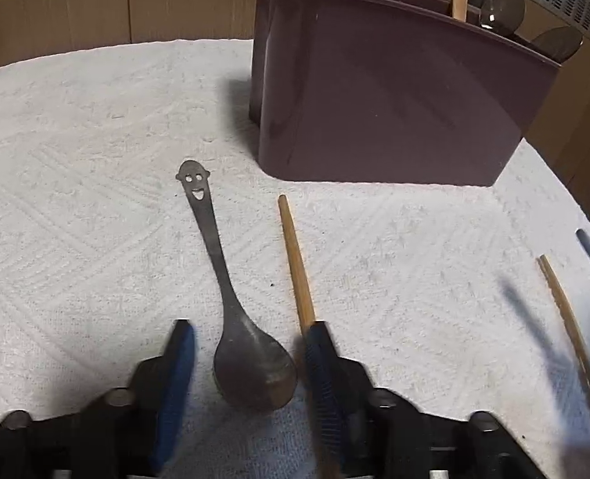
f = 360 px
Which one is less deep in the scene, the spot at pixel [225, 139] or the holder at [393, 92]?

The holder at [393, 92], I think.

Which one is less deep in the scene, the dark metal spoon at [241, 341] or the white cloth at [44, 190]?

The dark metal spoon, I think.

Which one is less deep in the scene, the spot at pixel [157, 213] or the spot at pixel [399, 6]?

The spot at pixel [399, 6], I think.

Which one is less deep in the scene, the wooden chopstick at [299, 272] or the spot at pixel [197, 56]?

The wooden chopstick at [299, 272], I think.

